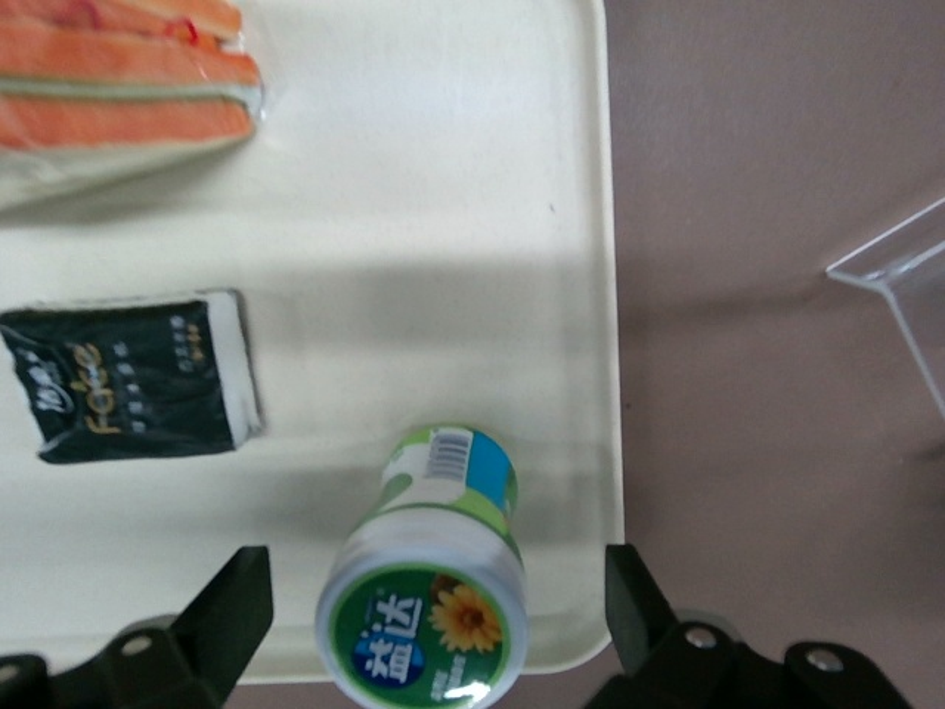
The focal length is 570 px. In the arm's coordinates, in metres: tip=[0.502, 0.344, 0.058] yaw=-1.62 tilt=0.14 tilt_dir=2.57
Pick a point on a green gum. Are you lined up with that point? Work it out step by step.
Green gum: at (430, 590)
Going straight down, the gripper lands at: (443, 550)
Error right in the picture ≈ -0.001 m
Error up in the picture ≈ 0.000 m
Picture right, in the arm's axes = (cos(yaw), sin(yaw)) = (cos(-1.62), sin(-1.62)) = (-0.049, -0.999)
Picture up, in the arm's axes = (-sin(yaw), cos(yaw)) = (0.999, -0.049)
Move = error right × picture right + error up × picture up = -0.001 × (-0.049, -0.999) + 0.000 × (0.999, -0.049) = (0.000, 0.001) m
New position = tip + move = (0.502, 0.344) + (0.000, 0.001) = (0.502, 0.345) m
Distance to move = √(0.000² + 0.001²) = 0.001 m
Lined up (within 0.02 m)? 0.001 < 0.02, so yes
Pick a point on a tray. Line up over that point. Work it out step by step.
Tray: at (578, 222)
Going straight down, the gripper lands at: (443, 550)
Error right in the picture ≈ 0.041 m
Error up in the picture ≈ 0.084 m
Picture right, in the arm's axes = (cos(yaw), sin(yaw)) = (cos(-1.62), sin(-1.62)) = (-0.049, -0.999)
Picture up, in the arm's axes = (-sin(yaw), cos(yaw)) = (0.999, -0.049)
Move = error right × picture right + error up × picture up = 0.041 × (-0.049, -0.999) + 0.084 × (0.999, -0.049) = (0.082, -0.045) m
New position = tip + move = (0.502, 0.344) + (0.082, -0.045) = (0.584, 0.299) m
Distance to move = √(0.082² + (-0.045)²) = 0.094 m
Lined up to begin with (within 0.02 m)? 0.094 ≥ 0.02, so no
